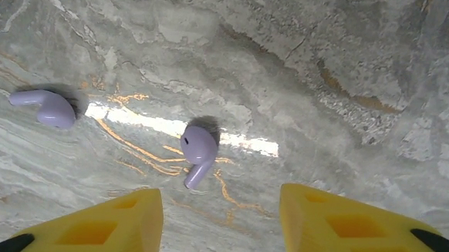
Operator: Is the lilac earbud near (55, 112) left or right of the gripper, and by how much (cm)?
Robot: 7.2 centimeters to the left.
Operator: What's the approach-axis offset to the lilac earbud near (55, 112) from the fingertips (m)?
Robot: 0.046 meters.
